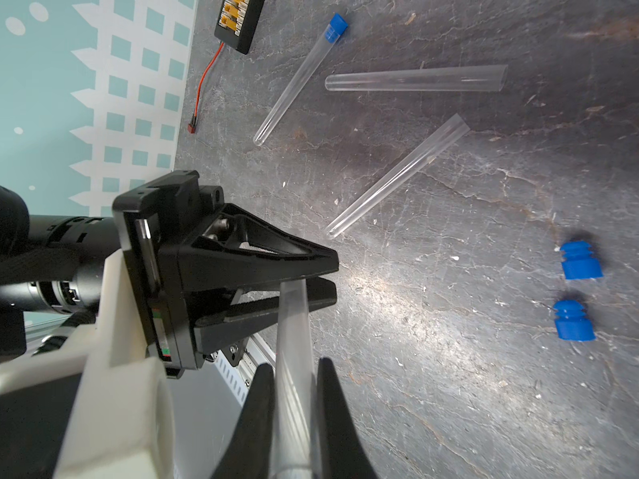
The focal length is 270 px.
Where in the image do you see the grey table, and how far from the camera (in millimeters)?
(450, 394), 237 millimeters

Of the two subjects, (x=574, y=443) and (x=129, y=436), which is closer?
(x=129, y=436)

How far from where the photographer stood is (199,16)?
42.1 centimetres

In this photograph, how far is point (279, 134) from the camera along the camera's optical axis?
0.330 m

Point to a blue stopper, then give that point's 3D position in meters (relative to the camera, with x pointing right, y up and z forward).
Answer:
(337, 26), at (0.016, 0.194, 0.260)

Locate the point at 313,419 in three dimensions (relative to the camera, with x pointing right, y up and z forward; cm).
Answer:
(-0.2, -4.6, 7.5)

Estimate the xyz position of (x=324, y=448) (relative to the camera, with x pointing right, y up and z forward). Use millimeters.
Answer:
(1, -46, 65)

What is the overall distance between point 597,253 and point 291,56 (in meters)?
0.316

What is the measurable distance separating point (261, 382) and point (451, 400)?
0.707 ft

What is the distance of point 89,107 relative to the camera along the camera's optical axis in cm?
42.8

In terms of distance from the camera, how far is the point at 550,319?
198 mm

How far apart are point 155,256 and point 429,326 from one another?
0.716 feet

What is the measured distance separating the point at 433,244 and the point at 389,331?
0.086 m

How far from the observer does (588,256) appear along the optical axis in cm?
17.8

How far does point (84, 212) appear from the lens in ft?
1.618

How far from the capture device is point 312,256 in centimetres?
14.7

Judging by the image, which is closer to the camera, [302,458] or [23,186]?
[302,458]

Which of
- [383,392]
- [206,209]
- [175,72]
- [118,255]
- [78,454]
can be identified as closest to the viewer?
[78,454]

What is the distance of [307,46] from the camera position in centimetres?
29.5
